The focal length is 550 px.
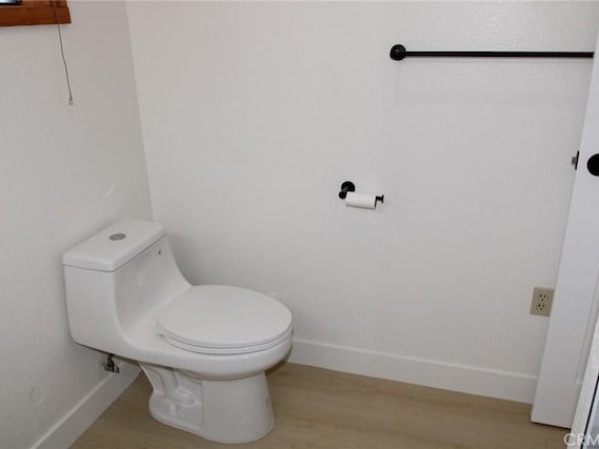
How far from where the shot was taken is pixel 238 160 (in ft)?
7.17

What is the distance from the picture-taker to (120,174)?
2.15 m

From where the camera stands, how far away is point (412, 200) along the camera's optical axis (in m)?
2.03

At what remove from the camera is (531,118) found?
1816 millimetres

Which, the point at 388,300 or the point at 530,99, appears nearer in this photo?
the point at 530,99

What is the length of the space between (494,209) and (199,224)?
1180 mm

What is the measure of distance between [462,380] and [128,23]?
1.91 metres

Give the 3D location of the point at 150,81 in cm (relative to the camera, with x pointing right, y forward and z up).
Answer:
(-59, 218, 56)

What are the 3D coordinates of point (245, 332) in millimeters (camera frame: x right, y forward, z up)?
(-179, 1849, -362)

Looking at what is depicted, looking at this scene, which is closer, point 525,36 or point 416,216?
point 525,36

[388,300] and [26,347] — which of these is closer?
[26,347]

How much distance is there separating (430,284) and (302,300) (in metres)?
0.53

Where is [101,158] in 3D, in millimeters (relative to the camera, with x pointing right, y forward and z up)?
(-724, 2033, 243)

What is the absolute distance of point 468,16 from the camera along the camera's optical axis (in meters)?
1.77

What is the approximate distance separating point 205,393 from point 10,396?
63cm

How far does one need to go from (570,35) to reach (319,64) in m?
0.81

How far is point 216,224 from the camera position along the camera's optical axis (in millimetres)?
2319

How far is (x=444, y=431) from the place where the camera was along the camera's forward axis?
203cm

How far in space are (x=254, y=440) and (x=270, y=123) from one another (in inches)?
46.1

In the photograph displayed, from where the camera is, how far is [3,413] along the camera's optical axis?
5.60 ft

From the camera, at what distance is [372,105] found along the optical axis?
1953 millimetres
